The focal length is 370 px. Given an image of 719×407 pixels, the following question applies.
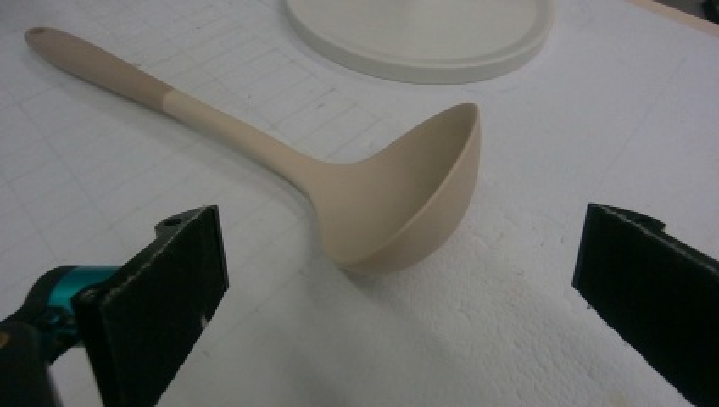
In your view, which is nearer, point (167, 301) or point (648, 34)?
point (167, 301)

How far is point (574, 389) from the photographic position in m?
0.14

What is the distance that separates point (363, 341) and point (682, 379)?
98 mm

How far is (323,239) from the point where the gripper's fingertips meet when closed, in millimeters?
52

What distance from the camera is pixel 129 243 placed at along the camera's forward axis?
165 millimetres

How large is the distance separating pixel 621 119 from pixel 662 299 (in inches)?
7.84

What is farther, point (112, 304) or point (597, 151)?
point (597, 151)

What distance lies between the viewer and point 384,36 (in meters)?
0.25

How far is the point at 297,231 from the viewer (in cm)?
17.1

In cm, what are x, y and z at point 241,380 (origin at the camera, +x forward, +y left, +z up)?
(13.4, 4.3, -6.5)

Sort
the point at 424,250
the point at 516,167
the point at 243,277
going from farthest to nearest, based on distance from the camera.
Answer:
the point at 516,167
the point at 243,277
the point at 424,250

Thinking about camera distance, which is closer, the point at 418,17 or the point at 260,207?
the point at 260,207

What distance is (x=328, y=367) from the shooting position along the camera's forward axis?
138 millimetres

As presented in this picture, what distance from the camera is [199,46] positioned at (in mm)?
251

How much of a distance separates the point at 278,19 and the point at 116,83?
12.3 cm

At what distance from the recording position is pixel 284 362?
138mm

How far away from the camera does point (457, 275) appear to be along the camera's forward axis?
16.1cm

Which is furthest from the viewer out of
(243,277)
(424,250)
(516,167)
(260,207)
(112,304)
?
(516,167)

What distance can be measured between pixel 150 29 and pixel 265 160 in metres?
0.16

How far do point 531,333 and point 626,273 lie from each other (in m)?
0.08

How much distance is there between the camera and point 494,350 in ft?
0.47

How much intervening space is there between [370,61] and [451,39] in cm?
6.1

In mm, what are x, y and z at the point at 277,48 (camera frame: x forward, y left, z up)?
(252, 56, 106)

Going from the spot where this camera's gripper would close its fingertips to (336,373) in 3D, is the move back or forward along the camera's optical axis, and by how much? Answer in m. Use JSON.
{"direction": "forward", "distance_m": 0.024}

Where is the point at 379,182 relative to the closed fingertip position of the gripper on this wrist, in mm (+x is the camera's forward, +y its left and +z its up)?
(63, -1, 16)

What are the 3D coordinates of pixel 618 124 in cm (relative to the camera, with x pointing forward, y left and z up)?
(22.1, -15.7, 4.7)

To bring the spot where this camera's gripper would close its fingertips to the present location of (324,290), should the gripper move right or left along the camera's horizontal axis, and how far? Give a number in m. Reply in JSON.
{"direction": "left", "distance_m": 0.023}
